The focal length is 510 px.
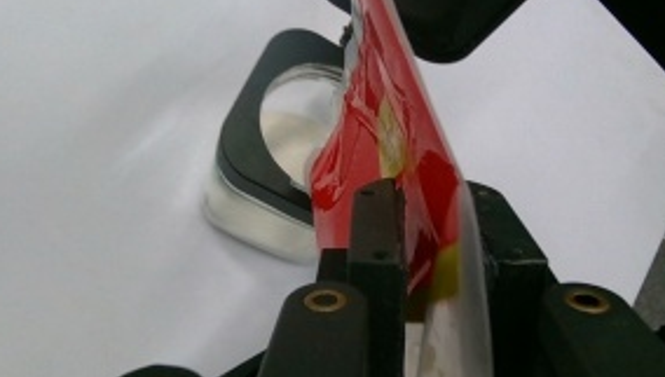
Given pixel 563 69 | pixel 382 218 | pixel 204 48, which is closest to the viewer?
pixel 382 218

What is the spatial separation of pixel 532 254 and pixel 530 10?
35.5 centimetres

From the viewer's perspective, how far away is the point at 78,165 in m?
0.248

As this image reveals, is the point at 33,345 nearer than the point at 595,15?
Yes

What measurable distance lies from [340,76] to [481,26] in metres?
0.061

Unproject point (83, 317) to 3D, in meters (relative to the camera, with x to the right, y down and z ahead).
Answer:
(-0.109, 0.057, 0.229)

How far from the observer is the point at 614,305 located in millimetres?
69

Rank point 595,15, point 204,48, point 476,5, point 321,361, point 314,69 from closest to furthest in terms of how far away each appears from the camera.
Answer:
point 321,361 < point 476,5 < point 314,69 < point 204,48 < point 595,15

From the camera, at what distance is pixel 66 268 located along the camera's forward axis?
23.3cm

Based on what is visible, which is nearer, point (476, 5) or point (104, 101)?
point (476, 5)

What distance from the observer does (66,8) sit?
0.886 ft

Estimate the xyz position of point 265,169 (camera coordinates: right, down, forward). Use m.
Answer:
(-0.024, -0.007, 0.191)

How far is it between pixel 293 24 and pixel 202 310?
0.174 metres

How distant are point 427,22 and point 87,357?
201 mm

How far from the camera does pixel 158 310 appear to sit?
9.42 inches

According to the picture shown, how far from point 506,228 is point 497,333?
0.019 metres

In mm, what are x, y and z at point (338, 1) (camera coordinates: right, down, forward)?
(3, -74, 205)

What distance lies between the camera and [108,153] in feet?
0.834

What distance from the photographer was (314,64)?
0.212m

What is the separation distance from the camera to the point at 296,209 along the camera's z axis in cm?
19.4

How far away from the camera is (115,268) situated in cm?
23.9

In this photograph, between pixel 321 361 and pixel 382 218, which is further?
pixel 382 218

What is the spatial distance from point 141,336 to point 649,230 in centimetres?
34.4
